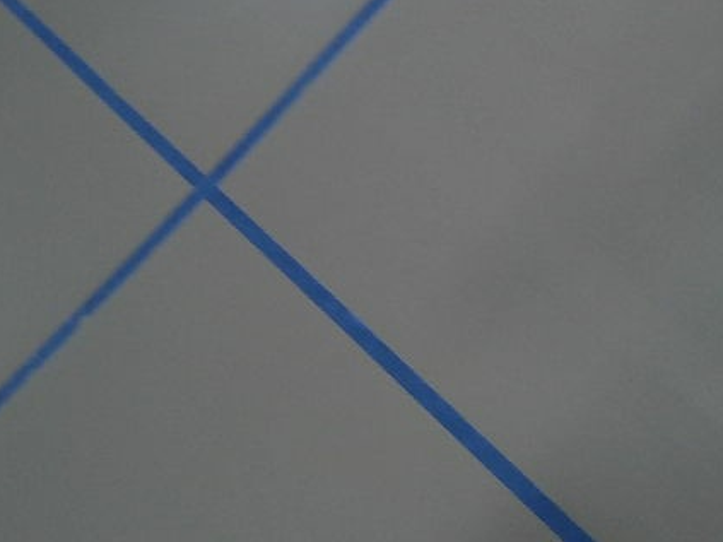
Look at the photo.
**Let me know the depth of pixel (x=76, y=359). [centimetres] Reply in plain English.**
In camera coordinates, pixel (x=76, y=359) has a depth of 44.5 cm.

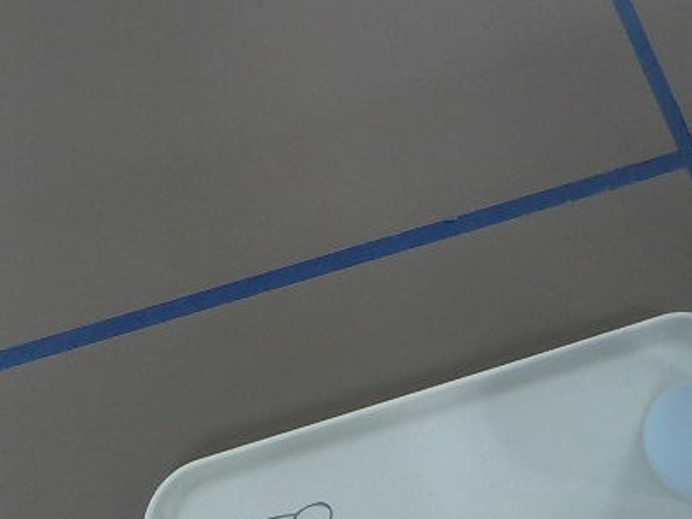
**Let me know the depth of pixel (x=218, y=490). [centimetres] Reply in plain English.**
In camera coordinates, pixel (x=218, y=490) has a depth of 39.3 cm.

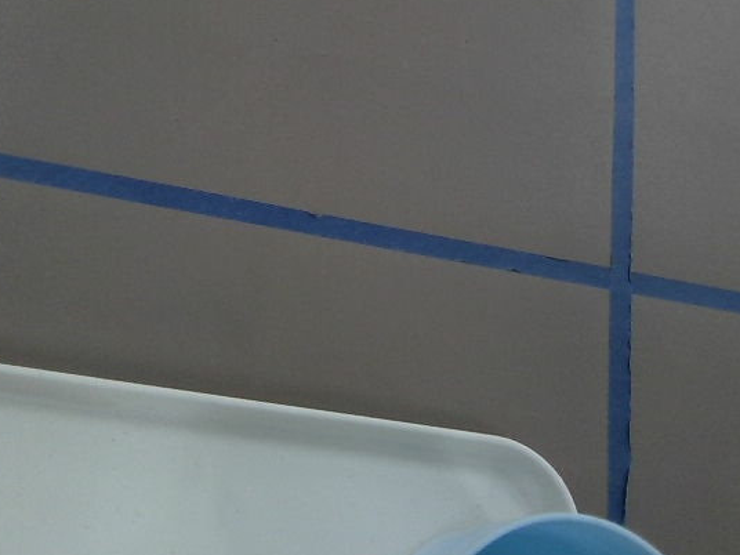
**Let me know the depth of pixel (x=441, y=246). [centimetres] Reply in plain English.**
In camera coordinates, pixel (x=441, y=246) has a depth of 26.5 cm.

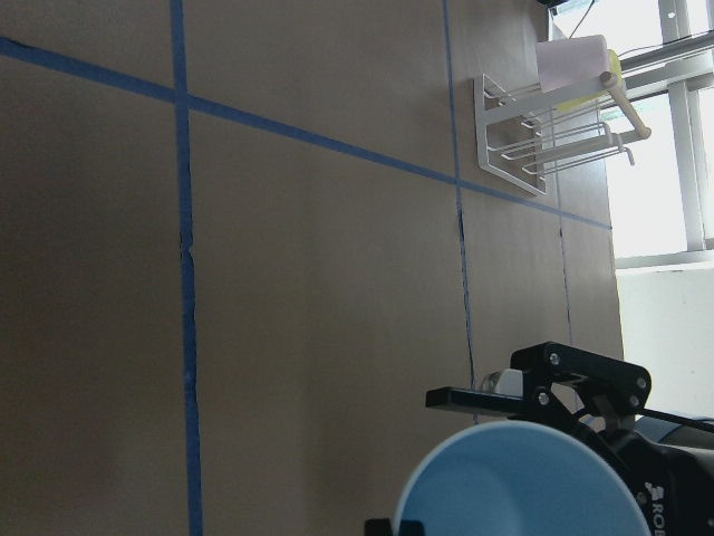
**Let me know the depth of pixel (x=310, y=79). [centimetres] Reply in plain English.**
In camera coordinates, pixel (x=310, y=79) has a depth of 45.4 cm.

